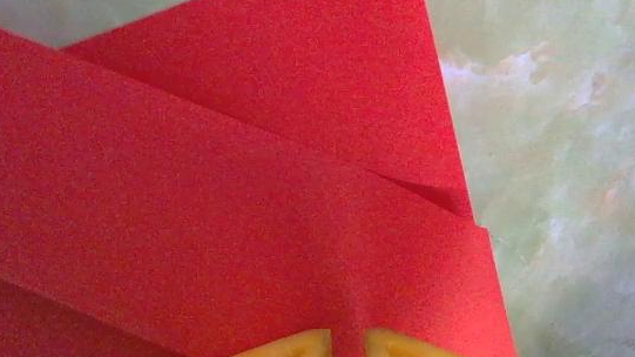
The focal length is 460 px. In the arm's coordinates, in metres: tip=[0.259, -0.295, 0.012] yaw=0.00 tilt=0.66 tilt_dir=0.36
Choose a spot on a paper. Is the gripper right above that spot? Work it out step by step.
Paper: pixel (156, 231)
Going straight down, the gripper lands at: (345, 322)
Error right in the image ≈ -0.035 m
Error up in the image ≈ 0.030 m
Image right, in the arm's axes = (cos(yaw), sin(yaw)) = (cos(0.00), sin(0.00)) = (1.000, 0.000)
Image up, in the arm's axes = (-sin(yaw), cos(yaw)) = (0.000, 1.000)
Move = error right * image right + error up * image up = -0.035 * (1.000, 0.000) + 0.030 * (0.000, 1.000) = (-0.035, 0.030) m
Goal = tip + move = (0.259, -0.295) + (-0.035, 0.030) = (0.224, -0.265) m
Length of the move = sqrt((-0.035)^2 + 0.030^2) = 0.046 m
Lined up (within 0.02 m)? 0.046 >= 0.02, so no
